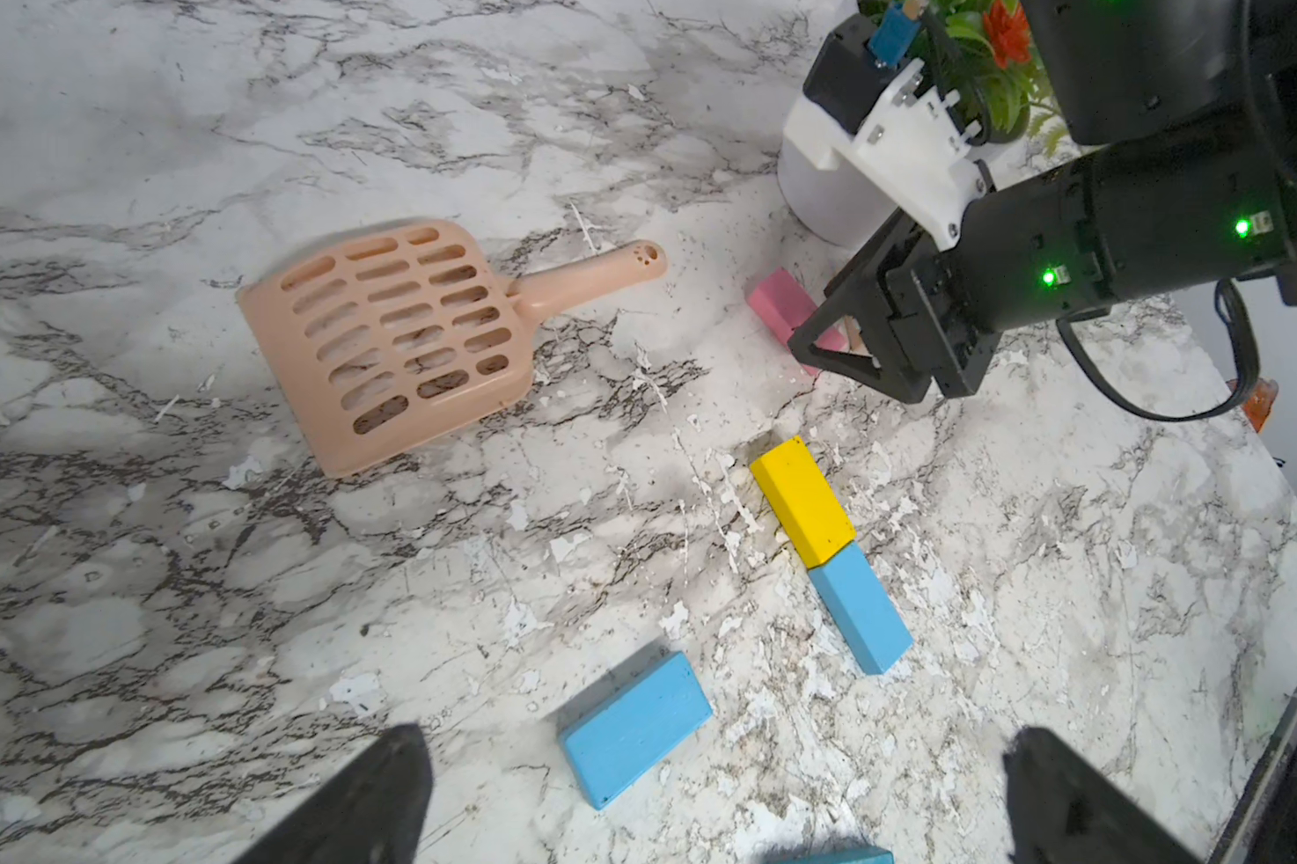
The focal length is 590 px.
**Question:** Not the length, the width: how wide is the plain light blue block @ (632, 731)? Reply in plain English.
**Answer:** Around 3.1 centimetres, I'd say.

**Question:** How far away does the plain light blue block @ (632, 731) sit from the point where this was shot? Reply in plain English.
**Answer:** It's about 23.9 centimetres away.

**Question:** Along the viewing direction, how far away is the peach slotted scoop? Reply in plain English.
**Answer:** I'd estimate 24.5 centimetres.

